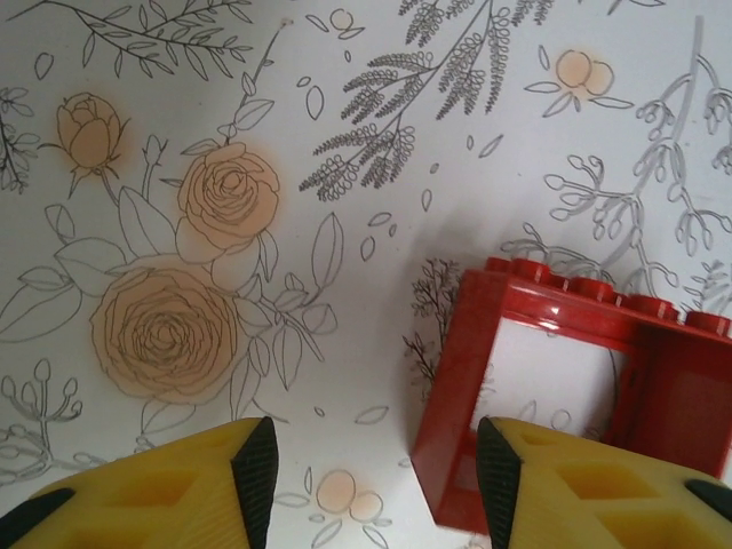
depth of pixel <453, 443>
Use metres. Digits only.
0.100
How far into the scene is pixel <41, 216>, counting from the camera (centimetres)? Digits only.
11.6
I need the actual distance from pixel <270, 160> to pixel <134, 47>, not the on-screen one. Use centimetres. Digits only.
4.6
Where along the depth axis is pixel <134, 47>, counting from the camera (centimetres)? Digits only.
11.6
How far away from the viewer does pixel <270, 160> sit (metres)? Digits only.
0.121
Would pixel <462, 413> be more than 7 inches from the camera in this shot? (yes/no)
No.
